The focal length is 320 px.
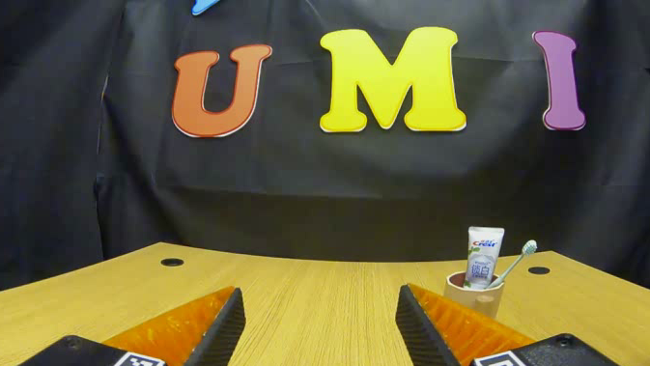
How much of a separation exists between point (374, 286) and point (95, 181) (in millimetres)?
788

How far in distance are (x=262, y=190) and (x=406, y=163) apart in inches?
12.37

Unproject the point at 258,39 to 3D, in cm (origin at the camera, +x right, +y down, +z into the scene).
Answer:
(-16.2, -39.2, 65.8)

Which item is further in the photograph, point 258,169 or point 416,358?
point 258,169

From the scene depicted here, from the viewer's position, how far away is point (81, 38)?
54.4cm

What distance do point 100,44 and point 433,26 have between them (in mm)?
886

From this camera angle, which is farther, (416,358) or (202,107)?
(202,107)

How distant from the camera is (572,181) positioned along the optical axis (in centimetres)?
56.0

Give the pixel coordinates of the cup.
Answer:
(473, 294)

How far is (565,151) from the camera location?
55.9cm

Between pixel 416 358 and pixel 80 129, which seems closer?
pixel 416 358

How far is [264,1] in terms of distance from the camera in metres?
0.646

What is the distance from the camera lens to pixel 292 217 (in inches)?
26.07

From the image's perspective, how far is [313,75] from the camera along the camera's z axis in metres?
0.640

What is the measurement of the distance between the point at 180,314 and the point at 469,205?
61.1 cm

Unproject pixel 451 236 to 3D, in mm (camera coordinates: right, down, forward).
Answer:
(272, 132, 619)

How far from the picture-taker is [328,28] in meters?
0.624

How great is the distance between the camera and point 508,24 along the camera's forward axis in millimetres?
550
